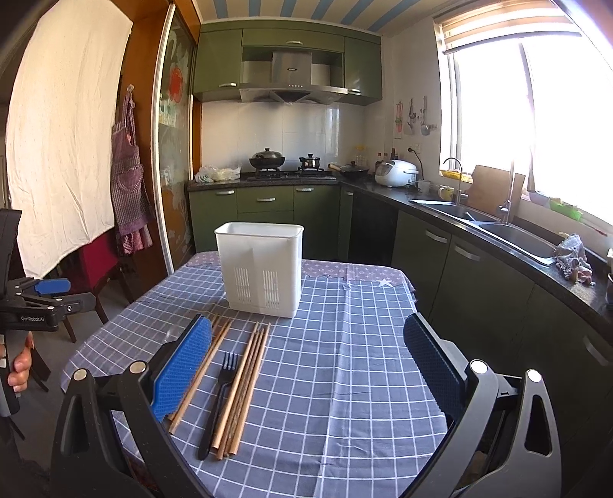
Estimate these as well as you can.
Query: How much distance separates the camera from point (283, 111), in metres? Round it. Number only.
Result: 2.1
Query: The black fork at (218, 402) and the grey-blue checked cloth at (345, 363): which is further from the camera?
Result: grey-blue checked cloth
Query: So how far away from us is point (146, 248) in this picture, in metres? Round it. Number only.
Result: 1.3
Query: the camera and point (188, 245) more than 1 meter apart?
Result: yes
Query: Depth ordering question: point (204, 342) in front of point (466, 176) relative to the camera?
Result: yes
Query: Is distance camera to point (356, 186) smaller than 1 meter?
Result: no
